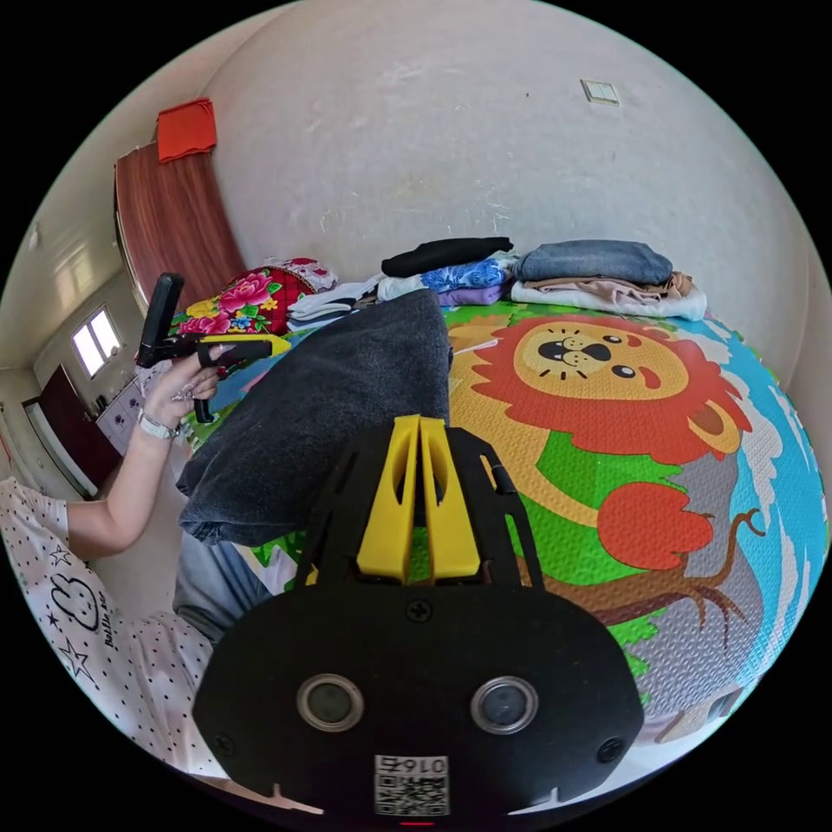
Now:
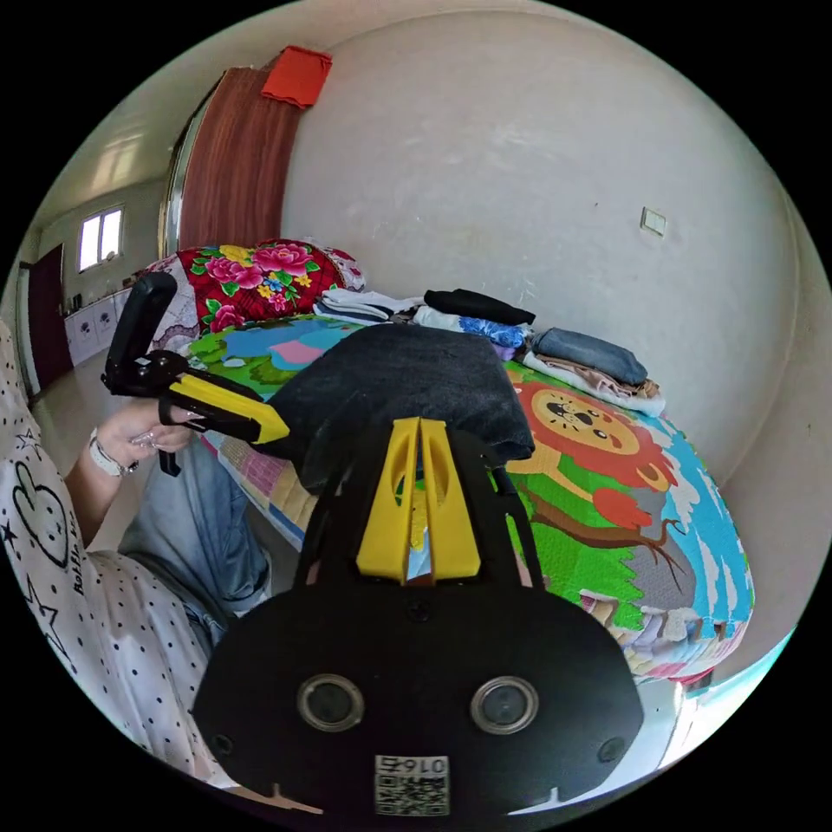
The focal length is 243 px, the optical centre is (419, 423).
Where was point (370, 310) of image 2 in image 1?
[334, 307]
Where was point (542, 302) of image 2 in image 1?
[520, 220]
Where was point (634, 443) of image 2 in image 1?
[680, 370]
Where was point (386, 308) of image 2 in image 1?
[347, 299]
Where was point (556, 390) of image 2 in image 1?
[557, 321]
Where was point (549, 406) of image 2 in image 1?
[541, 349]
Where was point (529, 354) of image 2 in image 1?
[516, 285]
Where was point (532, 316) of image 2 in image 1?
[505, 241]
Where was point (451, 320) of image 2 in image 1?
[413, 282]
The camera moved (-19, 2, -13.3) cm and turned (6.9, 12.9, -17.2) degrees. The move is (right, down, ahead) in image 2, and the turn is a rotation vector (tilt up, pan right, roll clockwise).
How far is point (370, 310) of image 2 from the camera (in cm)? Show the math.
Match in image 1: (334, 307)
Lens distortion: too large to triangulate
Depth ≈ 97.8 cm
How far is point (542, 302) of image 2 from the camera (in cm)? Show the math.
Match in image 1: (520, 220)
Lens distortion: too large to triangulate
Depth ≈ 108.6 cm
